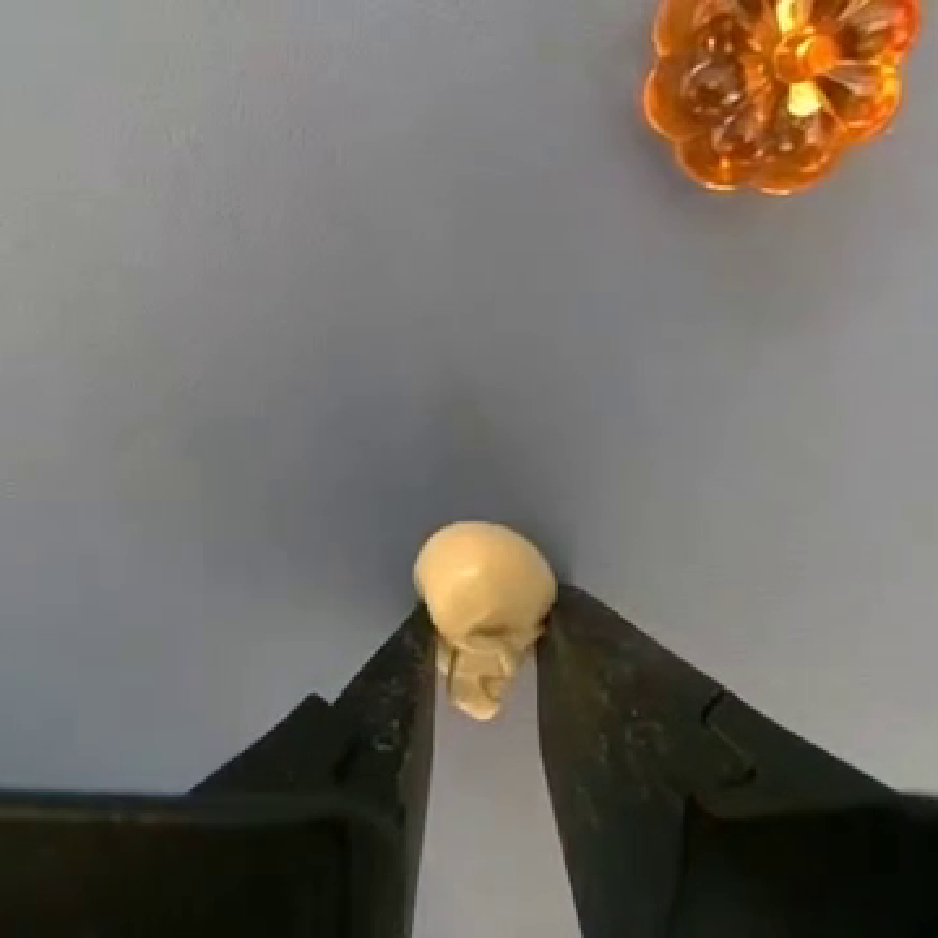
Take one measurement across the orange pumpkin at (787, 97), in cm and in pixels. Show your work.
Physical size ≈ 2.4 cm
Endpoints: (642, 97), (900, 97)
Apparent size = 900 - 642 = 258 px
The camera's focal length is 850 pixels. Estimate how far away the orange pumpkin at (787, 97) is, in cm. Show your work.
Depth = focal length × physical size / apparent size = 850 × 2.4 / 258 = 7.9 cm
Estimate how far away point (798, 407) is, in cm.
10.0
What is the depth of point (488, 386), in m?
0.10
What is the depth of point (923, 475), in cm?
10.2
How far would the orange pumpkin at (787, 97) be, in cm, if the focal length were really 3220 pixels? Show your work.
Depth = focal length × physical size / apparent size = 3220 × 2.4 / 258 = 30.0 cm
